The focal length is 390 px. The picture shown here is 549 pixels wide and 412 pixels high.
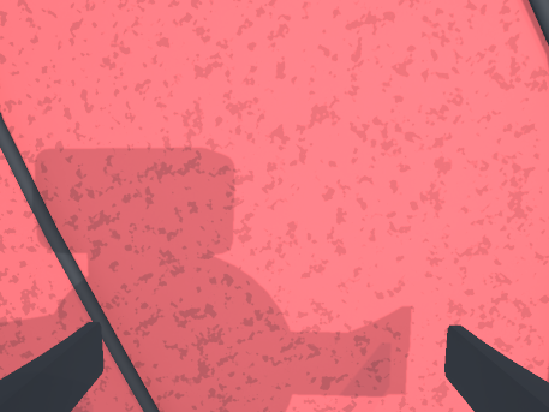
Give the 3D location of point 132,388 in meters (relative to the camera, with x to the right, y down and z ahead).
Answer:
(-0.052, 0.067, 0.134)

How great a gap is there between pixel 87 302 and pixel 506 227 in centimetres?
14.6

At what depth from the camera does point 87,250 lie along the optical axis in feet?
0.445

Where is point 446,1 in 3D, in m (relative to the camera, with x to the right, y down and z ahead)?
(0.053, -0.063, 0.128)

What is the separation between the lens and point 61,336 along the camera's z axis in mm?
138

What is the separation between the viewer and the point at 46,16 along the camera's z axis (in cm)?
13.1

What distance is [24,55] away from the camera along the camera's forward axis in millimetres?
132

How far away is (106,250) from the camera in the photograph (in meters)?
0.136

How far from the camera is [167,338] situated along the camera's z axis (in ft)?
0.450

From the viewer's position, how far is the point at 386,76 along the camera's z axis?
130 millimetres

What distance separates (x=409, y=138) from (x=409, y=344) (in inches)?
2.79

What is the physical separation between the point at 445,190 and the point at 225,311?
8.6 cm

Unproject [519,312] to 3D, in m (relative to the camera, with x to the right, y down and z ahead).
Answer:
(0.084, 0.037, 0.134)

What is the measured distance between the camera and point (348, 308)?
0.135 m

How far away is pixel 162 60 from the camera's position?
0.430 feet
